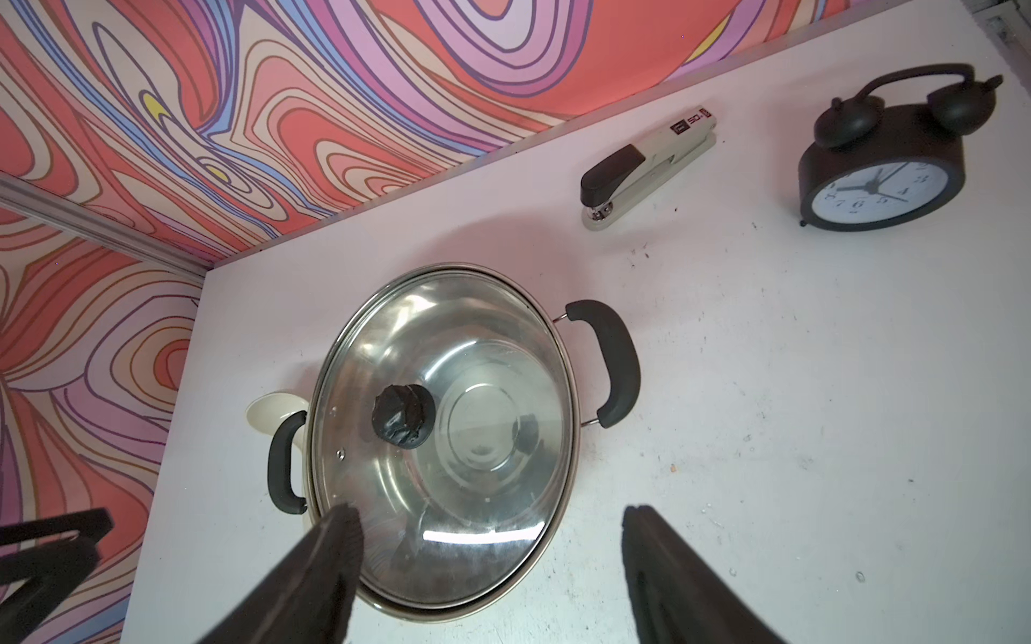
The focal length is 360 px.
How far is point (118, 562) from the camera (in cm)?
58.5
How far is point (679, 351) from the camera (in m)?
0.345
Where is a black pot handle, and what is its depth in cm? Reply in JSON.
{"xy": [592, 312], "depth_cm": 26.4}
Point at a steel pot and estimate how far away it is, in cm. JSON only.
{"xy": [463, 345], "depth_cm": 41.7}
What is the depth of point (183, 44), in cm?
40.5
